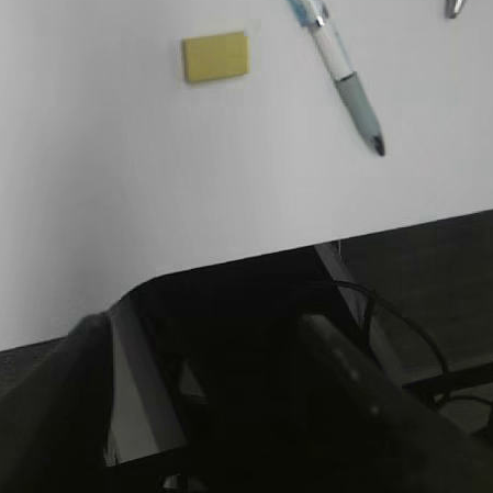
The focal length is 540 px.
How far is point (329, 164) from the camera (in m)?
0.31
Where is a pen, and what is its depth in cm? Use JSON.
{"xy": [309, 10], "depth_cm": 27.4}
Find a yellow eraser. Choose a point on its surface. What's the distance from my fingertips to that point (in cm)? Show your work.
Where the fingertips would meet: at (203, 370), depth ≈ 12.0 cm
Yellow eraser: at (214, 56), depth ≈ 26.6 cm
Ahead = object depth - fingertip depth = 26.6 - 12.0 = 14.6 cm
Right of the fingertips ≈ 0.9 cm
Down from the fingertips ≈ -11.1 cm
Total distance = √(ahead² + right² + down²) = √(14.6² + 0.9² + (-11.1)²) = 18.4 cm
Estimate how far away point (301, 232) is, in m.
0.32
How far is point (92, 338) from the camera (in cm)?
10.4
